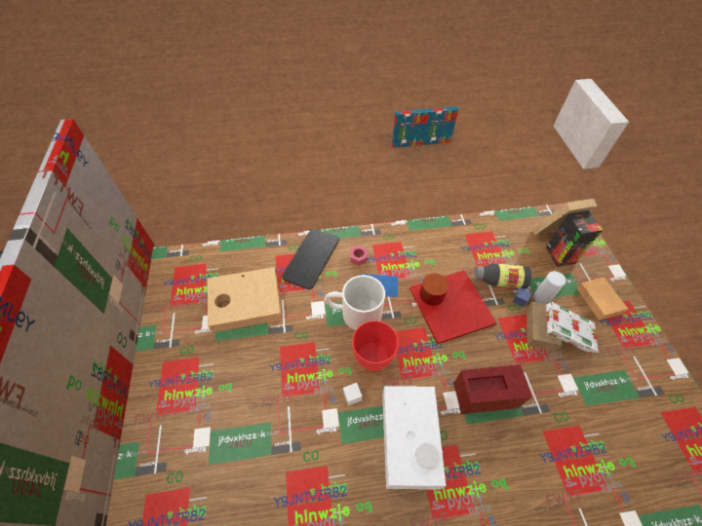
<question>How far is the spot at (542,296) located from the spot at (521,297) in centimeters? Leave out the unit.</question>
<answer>4.3</answer>
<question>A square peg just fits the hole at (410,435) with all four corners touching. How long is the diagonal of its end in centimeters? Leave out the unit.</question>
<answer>1.4</answer>
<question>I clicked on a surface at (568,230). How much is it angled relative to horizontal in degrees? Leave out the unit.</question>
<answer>90</answer>
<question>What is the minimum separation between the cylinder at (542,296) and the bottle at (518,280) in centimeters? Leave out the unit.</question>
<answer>1.8</answer>
